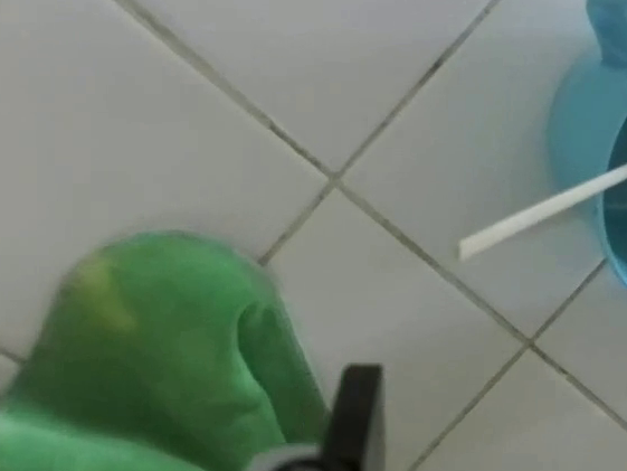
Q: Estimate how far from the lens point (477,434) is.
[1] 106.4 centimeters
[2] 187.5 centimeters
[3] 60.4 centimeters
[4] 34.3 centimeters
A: 4
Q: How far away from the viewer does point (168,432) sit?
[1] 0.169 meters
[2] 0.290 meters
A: 2
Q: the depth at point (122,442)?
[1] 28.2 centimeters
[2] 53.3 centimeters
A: 1
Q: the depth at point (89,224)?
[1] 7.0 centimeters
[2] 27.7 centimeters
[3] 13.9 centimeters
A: 2
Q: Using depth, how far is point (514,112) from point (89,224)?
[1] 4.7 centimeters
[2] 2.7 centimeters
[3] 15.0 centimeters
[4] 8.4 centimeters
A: 3
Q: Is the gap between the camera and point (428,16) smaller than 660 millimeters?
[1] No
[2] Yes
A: 2
